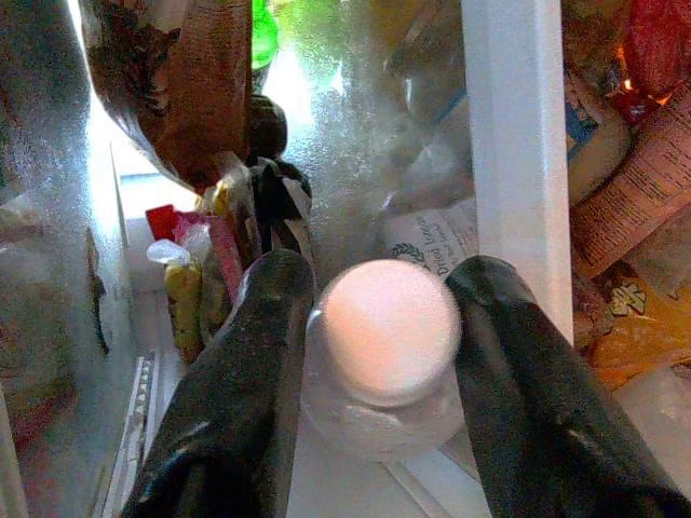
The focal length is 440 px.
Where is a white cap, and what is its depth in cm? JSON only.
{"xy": [390, 313], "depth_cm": 9.0}
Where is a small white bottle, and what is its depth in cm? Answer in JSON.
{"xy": [380, 385], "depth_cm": 8.7}
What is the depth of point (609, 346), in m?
0.259
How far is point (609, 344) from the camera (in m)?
0.259
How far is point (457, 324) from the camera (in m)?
0.089
